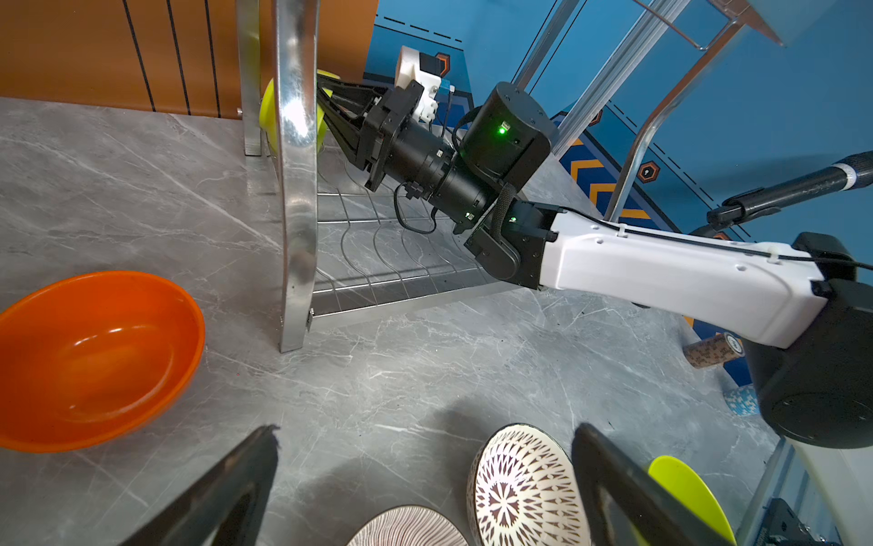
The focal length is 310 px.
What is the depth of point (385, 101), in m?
0.269
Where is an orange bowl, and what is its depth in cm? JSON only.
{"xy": [101, 340], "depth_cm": 22.1}
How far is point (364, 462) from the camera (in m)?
0.267
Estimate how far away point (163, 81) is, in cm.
38.5
